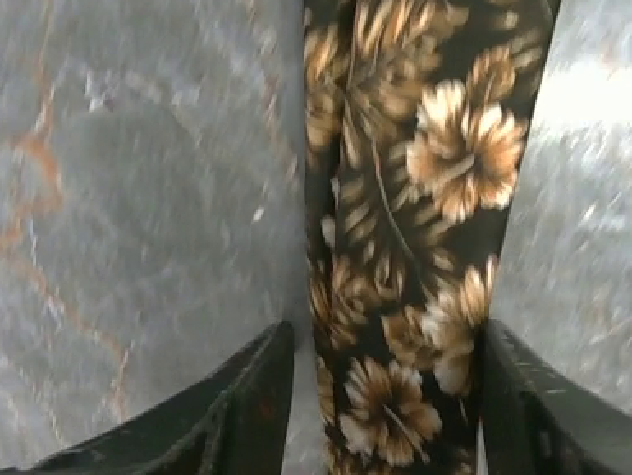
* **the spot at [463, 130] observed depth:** 12 centimetres.
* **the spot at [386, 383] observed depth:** 14 centimetres.
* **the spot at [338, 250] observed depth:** 13 centimetres.
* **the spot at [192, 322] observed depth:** 15 centimetres.
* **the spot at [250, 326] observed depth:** 15 centimetres.
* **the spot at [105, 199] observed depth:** 14 centimetres.
